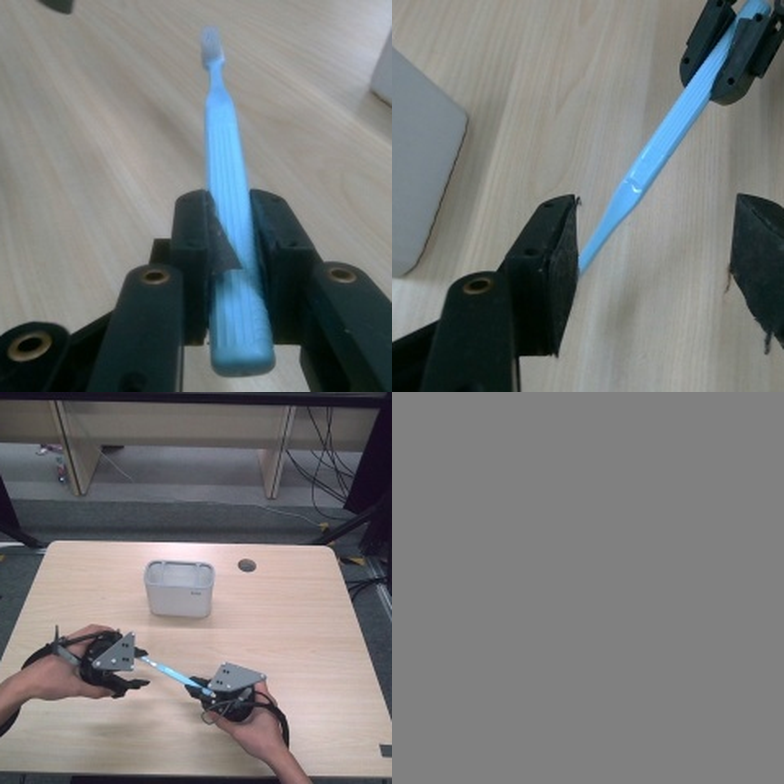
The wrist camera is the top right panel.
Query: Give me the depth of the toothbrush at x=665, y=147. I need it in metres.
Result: About 0.154 m
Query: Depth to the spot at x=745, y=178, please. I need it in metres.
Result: About 0.201 m
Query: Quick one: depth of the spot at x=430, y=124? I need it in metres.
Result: About 0.265 m
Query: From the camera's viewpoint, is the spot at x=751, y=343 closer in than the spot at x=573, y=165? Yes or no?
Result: Yes
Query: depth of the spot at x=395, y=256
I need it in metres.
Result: About 0.251 m
